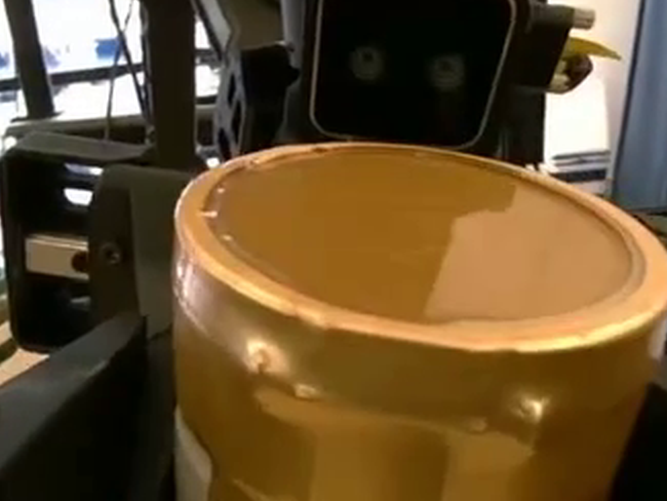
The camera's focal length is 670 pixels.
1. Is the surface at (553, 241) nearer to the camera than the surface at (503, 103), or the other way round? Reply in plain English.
The nearer one is the surface at (553, 241).
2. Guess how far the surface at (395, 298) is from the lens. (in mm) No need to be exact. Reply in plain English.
Roughly 71 mm.
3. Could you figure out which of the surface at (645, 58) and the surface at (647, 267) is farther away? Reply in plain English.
The surface at (645, 58).
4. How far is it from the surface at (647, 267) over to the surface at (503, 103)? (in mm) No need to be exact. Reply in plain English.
Around 94 mm.
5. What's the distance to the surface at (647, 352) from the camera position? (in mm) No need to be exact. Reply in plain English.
Its depth is about 67 mm.
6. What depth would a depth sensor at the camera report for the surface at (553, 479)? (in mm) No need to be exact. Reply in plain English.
The camera is 65 mm from the surface at (553, 479).
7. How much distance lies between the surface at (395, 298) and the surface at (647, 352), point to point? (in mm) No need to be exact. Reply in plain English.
That's roughly 25 mm.
